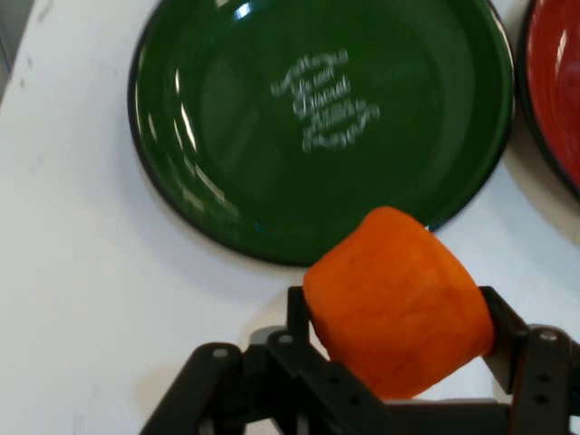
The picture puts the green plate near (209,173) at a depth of 0.336 metres.
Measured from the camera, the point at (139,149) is 0.321 metres away.
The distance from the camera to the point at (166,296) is 0.329 metres.
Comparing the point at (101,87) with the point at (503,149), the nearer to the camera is the point at (503,149).
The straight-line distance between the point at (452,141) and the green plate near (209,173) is 0.147 metres.
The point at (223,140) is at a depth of 0.344 metres.
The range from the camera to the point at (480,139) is 0.314 metres.
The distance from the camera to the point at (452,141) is 0.326 metres.
